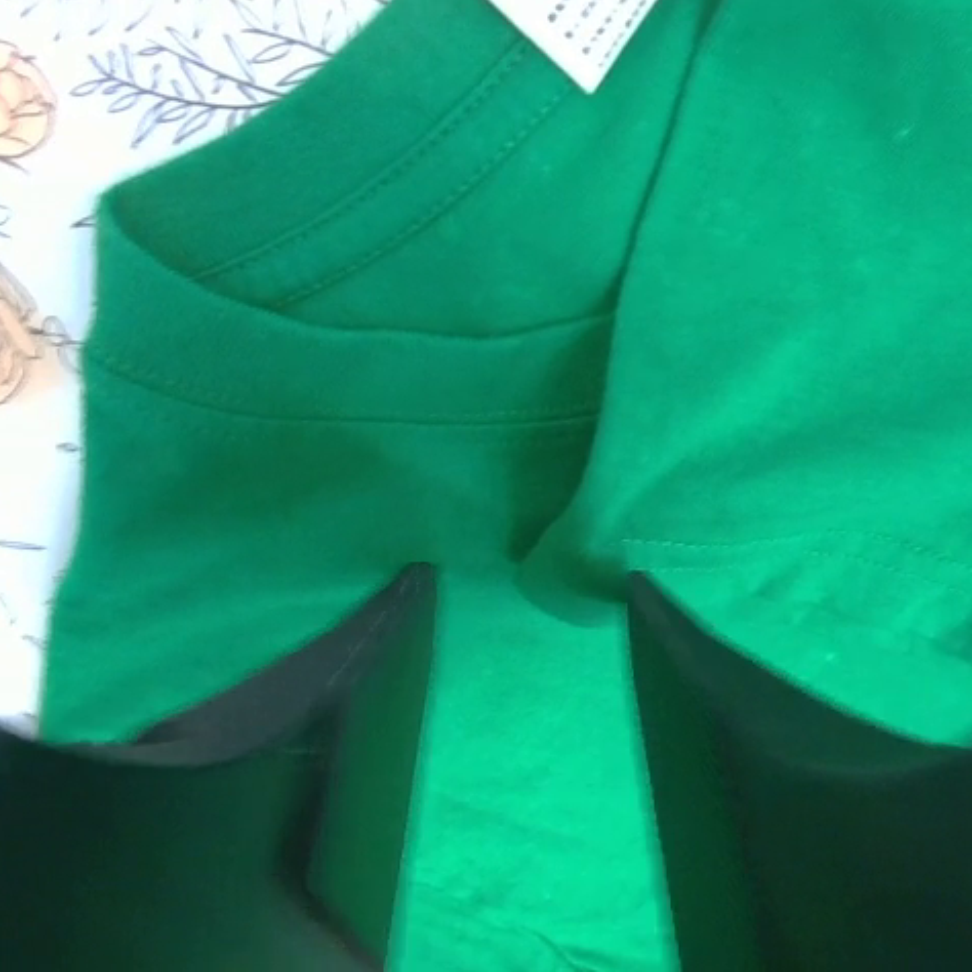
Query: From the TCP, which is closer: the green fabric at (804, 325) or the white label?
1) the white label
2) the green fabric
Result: 2
